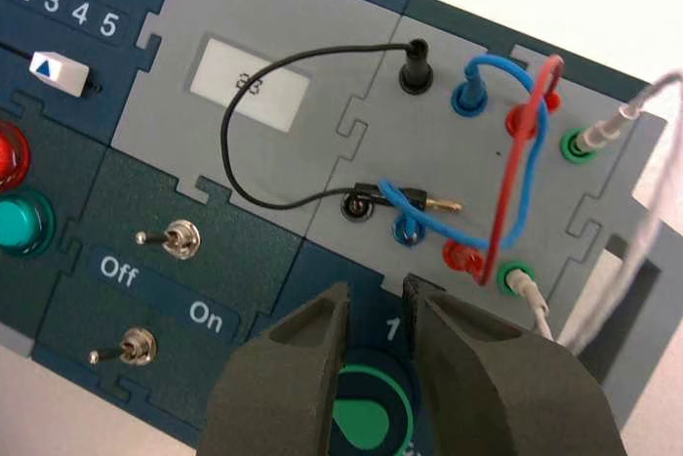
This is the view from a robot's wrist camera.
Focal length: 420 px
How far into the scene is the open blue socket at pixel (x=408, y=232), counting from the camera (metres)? 0.168 metres.
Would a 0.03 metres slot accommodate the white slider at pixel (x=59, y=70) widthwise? Yes.
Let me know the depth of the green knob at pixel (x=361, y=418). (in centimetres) 15.4 centimetres.
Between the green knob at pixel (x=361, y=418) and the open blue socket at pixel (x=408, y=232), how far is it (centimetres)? 7.3 centimetres.
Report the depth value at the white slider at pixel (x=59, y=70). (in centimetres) 17.3 centimetres.
